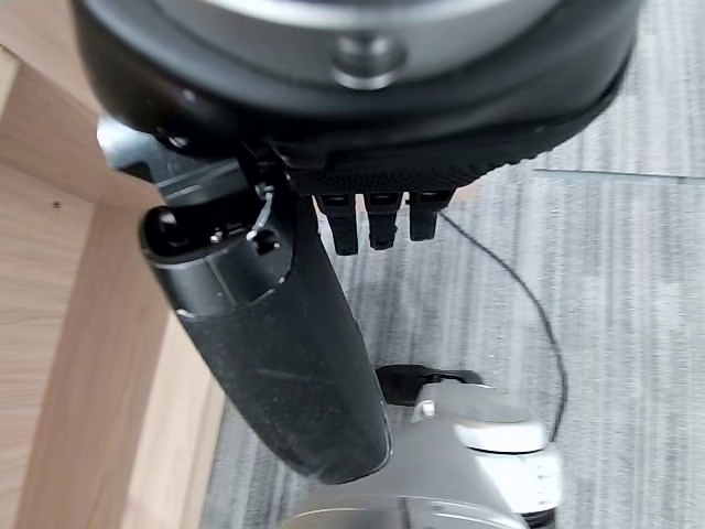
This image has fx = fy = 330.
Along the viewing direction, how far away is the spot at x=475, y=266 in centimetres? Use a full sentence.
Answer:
In this image, the depth of the spot at x=475, y=266 is roughly 60.6 cm.
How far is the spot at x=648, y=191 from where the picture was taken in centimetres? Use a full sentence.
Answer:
Relative to the camera, the spot at x=648, y=191 sits at a depth of 57.1 cm.
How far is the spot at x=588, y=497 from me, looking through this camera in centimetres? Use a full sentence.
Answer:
The distance from the camera to the spot at x=588, y=497 comes out to 51.4 cm.
